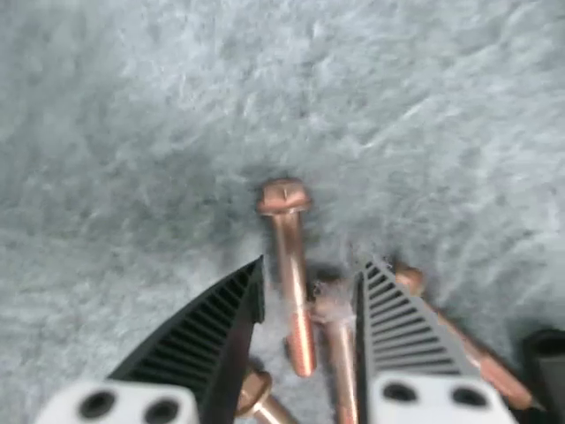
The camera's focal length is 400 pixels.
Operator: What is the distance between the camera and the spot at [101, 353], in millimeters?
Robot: 156
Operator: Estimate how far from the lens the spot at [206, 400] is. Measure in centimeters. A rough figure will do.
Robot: 8
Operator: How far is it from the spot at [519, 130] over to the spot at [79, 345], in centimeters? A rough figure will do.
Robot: 18
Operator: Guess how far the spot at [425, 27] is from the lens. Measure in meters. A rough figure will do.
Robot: 0.13
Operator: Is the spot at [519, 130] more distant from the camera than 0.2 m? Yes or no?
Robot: no
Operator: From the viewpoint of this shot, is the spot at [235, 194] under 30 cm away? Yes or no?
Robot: yes
